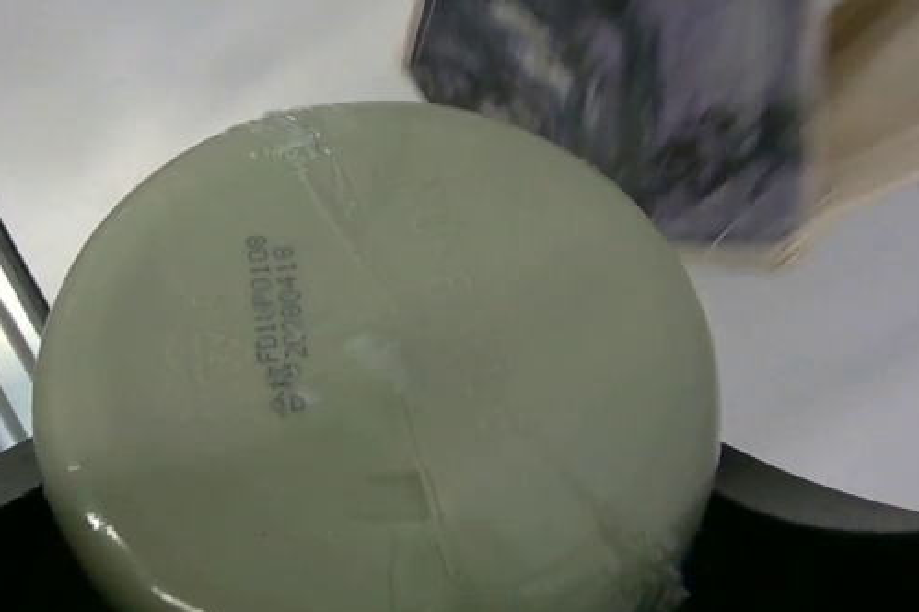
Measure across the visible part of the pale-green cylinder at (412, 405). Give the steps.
True size ≈ 7.4 cm
Edge pixels: (34, 405), (717, 405)
Apparent size = 717 − 34 = 683 px
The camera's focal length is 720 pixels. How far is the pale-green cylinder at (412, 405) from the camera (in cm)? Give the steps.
Distance from the camera = focal length × true size / apparent size = 720 × 7.4 / 683 = 7.8 cm
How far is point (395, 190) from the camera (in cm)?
8.7
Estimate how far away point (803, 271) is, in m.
0.429
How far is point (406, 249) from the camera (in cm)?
8.3
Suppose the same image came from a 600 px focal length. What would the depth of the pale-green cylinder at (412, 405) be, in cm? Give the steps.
Distance from the camera = focal length × true size / apparent size = 600 × 7.4 / 683 = 6.5 cm
